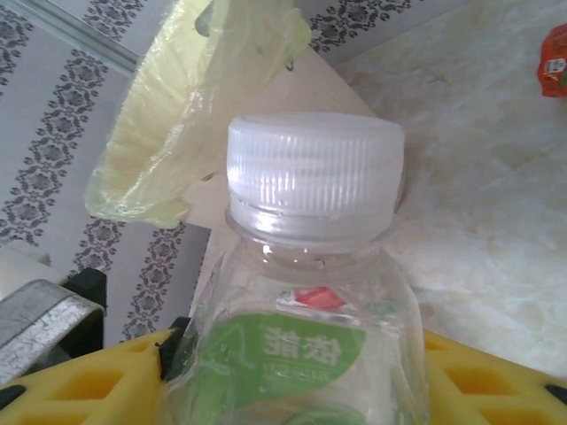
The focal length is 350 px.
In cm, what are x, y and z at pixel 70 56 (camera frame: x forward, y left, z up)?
(68.2, 42.2, 31.7)

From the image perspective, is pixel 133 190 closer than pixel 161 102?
Yes

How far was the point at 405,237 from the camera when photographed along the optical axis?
425mm

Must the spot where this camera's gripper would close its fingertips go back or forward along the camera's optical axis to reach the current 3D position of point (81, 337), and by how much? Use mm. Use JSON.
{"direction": "forward", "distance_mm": 20}

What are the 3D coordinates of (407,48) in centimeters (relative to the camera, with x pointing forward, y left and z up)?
(52.4, -18.7, 25.5)

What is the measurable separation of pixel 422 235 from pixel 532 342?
150 millimetres

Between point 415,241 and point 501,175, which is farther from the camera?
point 415,241

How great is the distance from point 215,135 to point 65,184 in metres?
0.544

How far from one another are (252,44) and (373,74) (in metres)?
0.352

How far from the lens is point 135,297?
2.442ft

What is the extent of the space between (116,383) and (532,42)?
19.64 inches

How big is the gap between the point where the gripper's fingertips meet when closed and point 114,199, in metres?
0.279

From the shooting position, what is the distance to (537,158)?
0.345 meters

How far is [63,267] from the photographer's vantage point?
0.660 meters

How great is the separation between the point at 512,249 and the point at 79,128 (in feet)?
2.461

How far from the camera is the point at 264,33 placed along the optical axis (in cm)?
27.5

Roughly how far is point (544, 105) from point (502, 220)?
128mm

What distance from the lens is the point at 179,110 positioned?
48.2 cm

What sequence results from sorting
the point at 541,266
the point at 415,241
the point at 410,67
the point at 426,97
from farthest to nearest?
the point at 410,67
the point at 426,97
the point at 415,241
the point at 541,266

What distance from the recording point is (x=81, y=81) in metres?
0.692

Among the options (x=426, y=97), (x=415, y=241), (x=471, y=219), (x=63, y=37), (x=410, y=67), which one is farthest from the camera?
(x=63, y=37)

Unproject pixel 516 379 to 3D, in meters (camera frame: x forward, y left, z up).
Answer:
(0.066, -0.044, -0.031)

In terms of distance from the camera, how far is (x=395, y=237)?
436mm

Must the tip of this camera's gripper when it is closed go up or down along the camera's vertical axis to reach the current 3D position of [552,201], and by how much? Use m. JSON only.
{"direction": "up", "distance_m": 0.049}

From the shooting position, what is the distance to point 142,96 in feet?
1.498

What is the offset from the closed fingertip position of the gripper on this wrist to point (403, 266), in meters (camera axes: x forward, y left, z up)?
(0.322, -0.142, -0.025)

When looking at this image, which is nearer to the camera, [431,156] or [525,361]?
[525,361]
